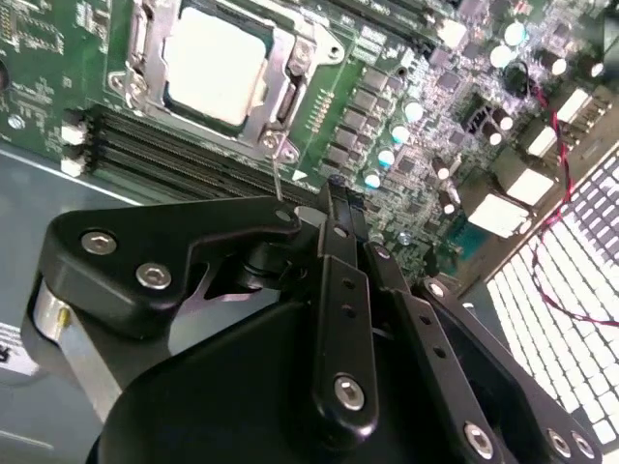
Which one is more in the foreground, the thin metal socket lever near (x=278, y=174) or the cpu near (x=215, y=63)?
The cpu

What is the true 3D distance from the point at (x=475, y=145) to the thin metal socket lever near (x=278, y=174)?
Around 103mm

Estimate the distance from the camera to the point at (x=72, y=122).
Around 189mm

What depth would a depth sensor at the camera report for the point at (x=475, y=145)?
Around 192mm

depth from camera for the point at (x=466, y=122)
Around 177mm

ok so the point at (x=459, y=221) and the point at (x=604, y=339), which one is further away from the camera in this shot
The point at (x=459, y=221)

